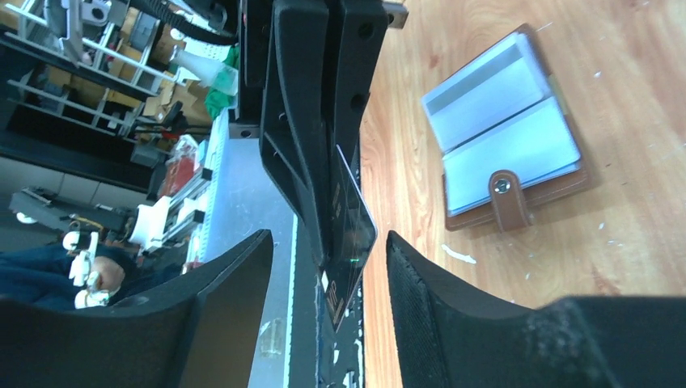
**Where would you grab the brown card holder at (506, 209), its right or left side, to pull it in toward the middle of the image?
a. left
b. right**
a

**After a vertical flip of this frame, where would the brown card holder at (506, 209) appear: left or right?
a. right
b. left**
a

